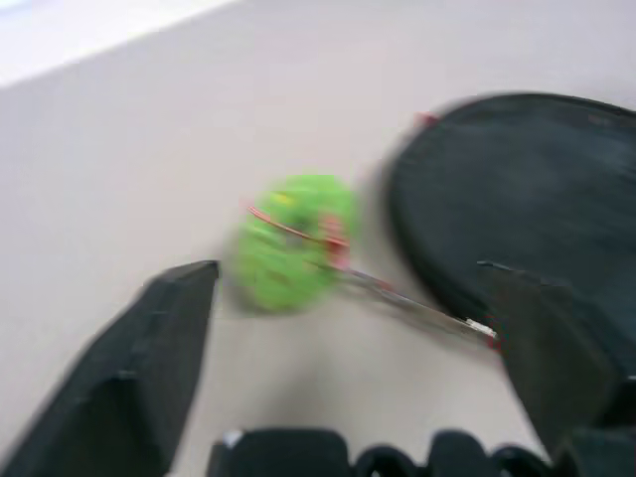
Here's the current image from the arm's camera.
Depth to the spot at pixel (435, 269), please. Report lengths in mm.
165 millimeters from the camera.
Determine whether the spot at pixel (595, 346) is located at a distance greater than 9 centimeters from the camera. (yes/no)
no
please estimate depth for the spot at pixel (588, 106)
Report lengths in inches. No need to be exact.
About 9 inches.
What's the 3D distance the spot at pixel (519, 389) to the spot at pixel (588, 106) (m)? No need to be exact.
Estimated: 0.22 meters.
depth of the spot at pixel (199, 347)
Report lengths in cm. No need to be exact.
Close to 9 centimeters.
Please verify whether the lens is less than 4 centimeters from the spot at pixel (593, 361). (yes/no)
no
